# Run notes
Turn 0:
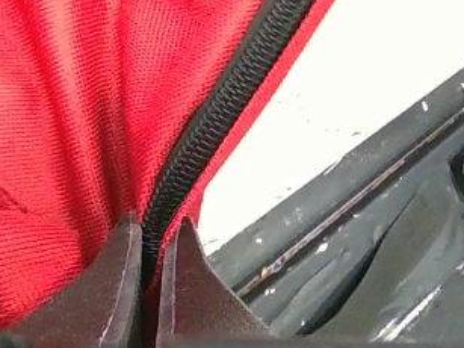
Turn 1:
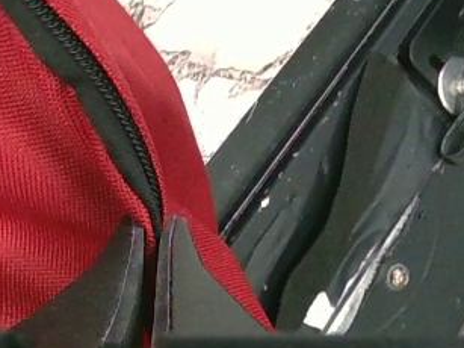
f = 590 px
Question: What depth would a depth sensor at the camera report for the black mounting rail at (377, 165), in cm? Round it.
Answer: It's 28 cm away.

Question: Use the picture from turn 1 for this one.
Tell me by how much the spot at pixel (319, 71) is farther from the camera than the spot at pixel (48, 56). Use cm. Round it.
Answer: Something like 12 cm.

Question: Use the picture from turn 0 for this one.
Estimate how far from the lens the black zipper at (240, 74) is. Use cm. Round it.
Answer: Roughly 15 cm from the viewpoint.

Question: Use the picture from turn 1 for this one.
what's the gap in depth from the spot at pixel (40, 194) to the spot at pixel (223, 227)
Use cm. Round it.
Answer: 9 cm more distance.

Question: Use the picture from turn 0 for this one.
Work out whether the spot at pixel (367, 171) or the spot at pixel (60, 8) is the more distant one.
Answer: The spot at pixel (367, 171) lies farther out.

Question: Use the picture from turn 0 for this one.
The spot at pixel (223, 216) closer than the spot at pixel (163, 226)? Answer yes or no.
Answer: No

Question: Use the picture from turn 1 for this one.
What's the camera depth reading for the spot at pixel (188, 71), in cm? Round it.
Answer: The spot at pixel (188, 71) sits about 25 cm away.

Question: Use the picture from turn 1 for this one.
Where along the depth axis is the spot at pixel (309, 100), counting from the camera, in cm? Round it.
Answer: 28 cm.

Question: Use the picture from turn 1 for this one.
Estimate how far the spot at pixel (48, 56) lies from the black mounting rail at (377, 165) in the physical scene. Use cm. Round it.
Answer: Estimated: 18 cm.

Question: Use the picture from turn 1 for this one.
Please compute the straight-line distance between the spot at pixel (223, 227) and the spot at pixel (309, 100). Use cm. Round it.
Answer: The distance is about 7 cm.

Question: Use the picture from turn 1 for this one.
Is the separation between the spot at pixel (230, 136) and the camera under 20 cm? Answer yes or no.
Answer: No

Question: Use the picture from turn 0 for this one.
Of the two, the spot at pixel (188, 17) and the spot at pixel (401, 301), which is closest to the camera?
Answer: It looks like the spot at pixel (188, 17) is nearer.

